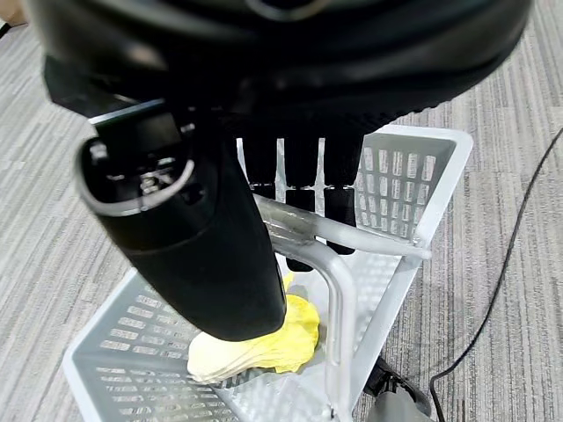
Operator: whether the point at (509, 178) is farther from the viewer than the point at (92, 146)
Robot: yes
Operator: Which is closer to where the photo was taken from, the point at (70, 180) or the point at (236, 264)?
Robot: the point at (236, 264)
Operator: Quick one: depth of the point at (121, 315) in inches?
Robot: 12.1 inches
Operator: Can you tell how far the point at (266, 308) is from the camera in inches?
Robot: 3.5 inches
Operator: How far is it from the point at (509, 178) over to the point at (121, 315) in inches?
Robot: 32.2 inches
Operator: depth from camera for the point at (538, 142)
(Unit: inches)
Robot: 25.0 inches
